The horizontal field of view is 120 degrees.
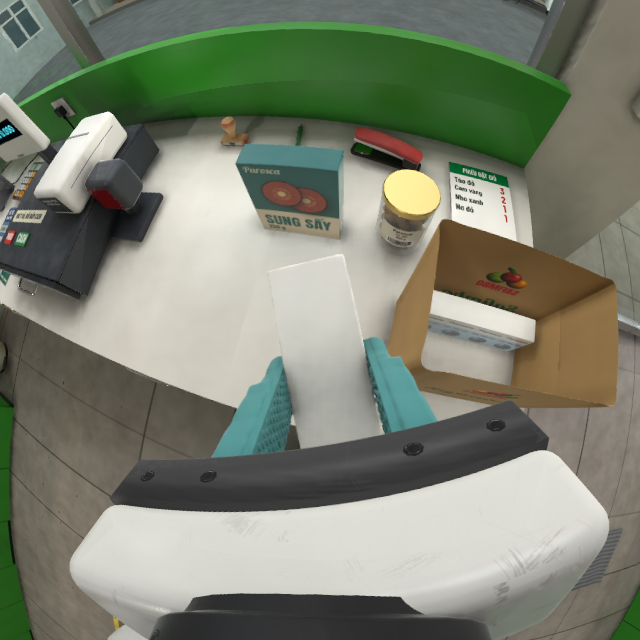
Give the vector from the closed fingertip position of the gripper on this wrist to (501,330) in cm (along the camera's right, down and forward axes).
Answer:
(24.8, -1.3, 19.2)

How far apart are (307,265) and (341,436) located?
0.094 metres

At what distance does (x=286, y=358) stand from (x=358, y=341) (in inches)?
1.55

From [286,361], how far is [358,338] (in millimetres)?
40

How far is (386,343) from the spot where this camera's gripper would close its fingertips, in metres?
0.303

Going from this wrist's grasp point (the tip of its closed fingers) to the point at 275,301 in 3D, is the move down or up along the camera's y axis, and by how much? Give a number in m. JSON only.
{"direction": "up", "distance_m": 0.038}

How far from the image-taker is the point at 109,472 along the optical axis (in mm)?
1235

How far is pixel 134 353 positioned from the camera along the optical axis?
0.494 metres

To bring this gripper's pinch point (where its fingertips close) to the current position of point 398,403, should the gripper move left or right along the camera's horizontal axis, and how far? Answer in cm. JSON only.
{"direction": "right", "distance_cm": 2.2}

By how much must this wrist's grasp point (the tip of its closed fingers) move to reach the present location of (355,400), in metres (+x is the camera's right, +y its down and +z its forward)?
(0.013, 0.014, -0.029)

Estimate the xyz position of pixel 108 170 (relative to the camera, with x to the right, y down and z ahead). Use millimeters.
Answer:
(-385, -272, 416)

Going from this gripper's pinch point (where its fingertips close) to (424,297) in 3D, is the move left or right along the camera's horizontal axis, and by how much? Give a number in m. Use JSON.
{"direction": "right", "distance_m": 0.090}

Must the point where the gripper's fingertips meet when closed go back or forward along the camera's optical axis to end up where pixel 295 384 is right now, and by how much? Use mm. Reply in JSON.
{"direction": "back", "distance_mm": 24}

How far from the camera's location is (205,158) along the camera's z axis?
1.961 ft

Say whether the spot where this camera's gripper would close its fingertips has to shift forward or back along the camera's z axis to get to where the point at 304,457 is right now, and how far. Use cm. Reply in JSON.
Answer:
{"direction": "back", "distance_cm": 11.5}

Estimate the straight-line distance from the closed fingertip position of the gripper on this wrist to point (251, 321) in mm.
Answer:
333

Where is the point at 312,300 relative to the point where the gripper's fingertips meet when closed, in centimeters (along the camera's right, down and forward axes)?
(-1.0, -3.8, -1.9)

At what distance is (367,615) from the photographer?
0.082 ft

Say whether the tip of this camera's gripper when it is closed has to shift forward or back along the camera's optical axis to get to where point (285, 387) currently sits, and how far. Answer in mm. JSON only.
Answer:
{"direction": "back", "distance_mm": 27}

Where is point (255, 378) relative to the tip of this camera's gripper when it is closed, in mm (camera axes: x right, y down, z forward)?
(-108, 65, 286)
